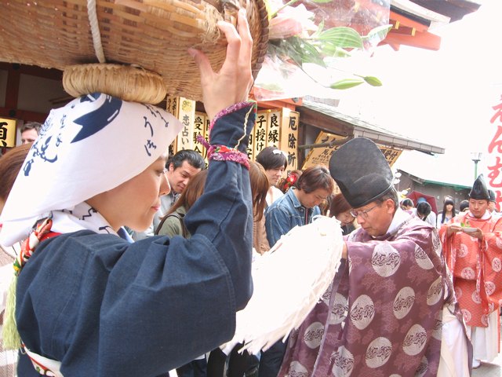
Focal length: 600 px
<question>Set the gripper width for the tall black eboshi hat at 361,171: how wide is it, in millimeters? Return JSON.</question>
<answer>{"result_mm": 209}</answer>
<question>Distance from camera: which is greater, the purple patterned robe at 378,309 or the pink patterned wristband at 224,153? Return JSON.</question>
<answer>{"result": "purple patterned robe"}</answer>
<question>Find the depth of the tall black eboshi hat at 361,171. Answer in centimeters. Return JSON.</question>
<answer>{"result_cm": 229.1}</answer>
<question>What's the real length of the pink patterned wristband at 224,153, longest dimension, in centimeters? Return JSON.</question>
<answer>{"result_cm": 11.9}</answer>
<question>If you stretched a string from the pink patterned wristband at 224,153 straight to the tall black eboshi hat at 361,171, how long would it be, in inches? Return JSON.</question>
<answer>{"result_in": 45.2}</answer>
